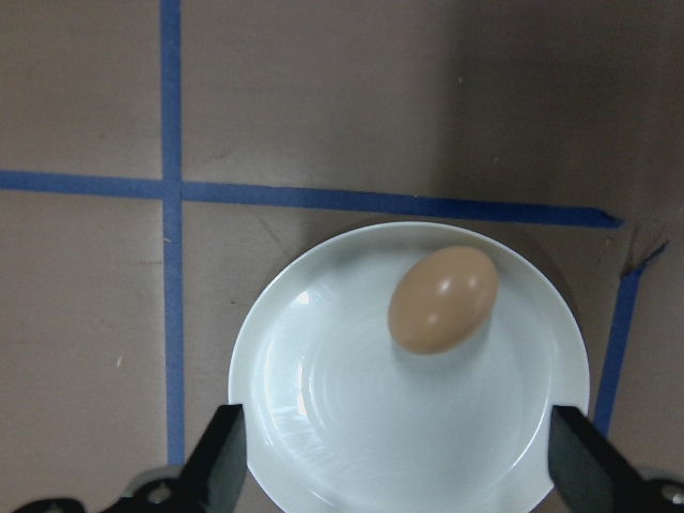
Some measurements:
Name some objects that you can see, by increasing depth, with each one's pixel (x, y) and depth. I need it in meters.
- brown egg: [447, 295]; 0.229 m
- white plate: [340, 418]; 0.268 m

